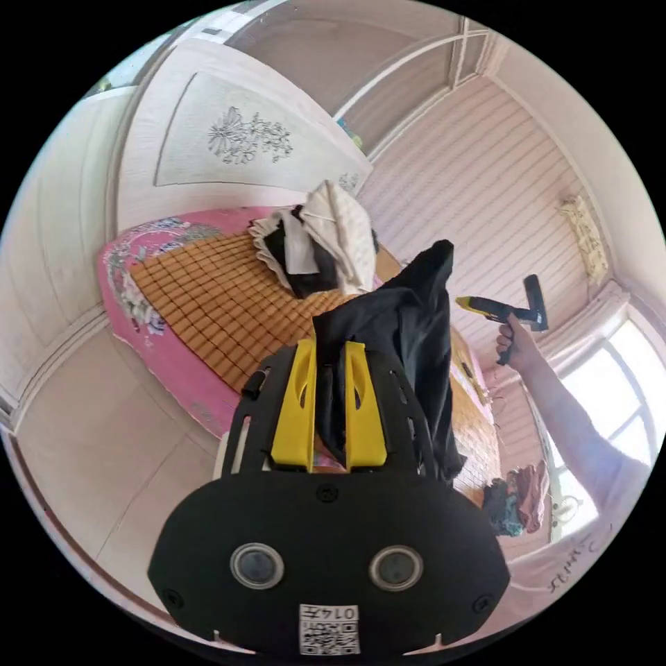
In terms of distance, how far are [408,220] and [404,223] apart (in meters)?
0.045

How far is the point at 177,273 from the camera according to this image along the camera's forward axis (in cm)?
32.9

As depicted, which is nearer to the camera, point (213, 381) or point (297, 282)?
point (213, 381)

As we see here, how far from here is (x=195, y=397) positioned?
271mm

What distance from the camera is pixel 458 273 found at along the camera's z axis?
163.2 cm

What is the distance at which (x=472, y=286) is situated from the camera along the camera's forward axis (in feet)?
5.385

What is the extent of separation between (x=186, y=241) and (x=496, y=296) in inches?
93.30

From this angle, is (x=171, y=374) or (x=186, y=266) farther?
(x=186, y=266)

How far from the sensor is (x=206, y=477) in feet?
1.630

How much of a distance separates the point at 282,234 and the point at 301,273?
0.439 feet

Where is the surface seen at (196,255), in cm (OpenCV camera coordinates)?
(-34.1, -20.8, 38.4)

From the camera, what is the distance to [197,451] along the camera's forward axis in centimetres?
53.1

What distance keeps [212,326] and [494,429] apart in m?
1.923

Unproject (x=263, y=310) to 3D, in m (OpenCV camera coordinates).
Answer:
(-0.167, -0.069, 0.435)

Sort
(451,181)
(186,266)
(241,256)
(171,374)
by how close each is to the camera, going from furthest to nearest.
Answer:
(451,181) → (241,256) → (186,266) → (171,374)

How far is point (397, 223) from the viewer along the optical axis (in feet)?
5.233

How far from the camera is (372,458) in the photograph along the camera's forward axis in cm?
6.1

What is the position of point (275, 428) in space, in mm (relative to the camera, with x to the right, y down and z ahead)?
(-23, 34, 69)

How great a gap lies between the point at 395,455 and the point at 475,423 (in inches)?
51.07

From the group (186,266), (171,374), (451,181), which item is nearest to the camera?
(171,374)

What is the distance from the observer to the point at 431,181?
1.235m

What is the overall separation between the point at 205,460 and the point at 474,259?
236.5cm
